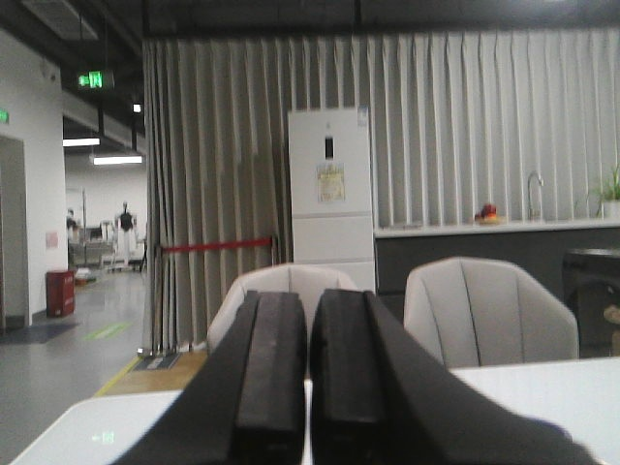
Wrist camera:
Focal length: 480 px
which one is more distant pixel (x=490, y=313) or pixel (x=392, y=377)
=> pixel (x=490, y=313)
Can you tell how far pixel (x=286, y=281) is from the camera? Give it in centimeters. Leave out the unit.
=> 142.4
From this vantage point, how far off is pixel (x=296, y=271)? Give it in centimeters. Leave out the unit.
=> 144.7
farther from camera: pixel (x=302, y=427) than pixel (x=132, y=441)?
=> no
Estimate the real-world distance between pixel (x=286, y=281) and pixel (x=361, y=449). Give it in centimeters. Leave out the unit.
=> 135.6
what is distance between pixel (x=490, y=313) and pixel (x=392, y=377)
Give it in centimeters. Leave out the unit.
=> 145.2
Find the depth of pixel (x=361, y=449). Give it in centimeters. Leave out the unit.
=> 8.1
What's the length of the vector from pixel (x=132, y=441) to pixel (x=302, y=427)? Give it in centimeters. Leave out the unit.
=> 72.5
